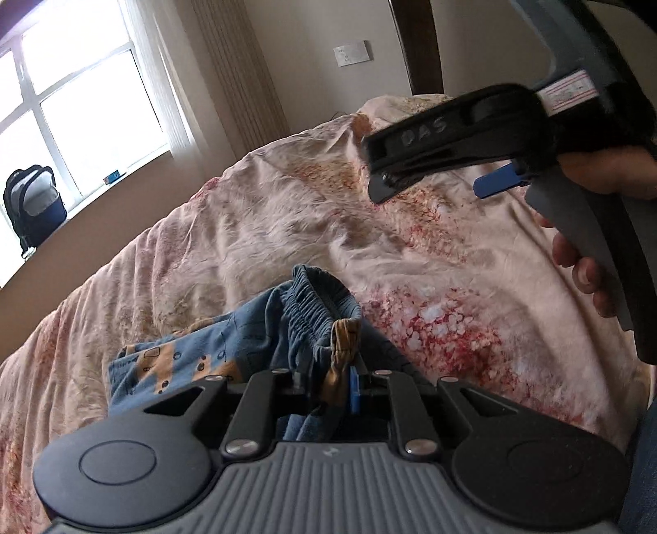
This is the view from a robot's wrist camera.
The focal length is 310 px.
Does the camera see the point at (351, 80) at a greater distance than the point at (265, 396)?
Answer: Yes
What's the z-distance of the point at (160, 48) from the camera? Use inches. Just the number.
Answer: 37.2
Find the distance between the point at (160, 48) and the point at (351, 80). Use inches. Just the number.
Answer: 36.3
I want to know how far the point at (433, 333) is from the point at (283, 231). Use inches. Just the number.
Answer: 8.0
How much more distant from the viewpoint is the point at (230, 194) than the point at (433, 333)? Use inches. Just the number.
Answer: 8.8
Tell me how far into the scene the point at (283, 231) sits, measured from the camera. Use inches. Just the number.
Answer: 13.0
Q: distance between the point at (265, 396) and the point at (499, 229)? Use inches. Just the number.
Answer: 9.8
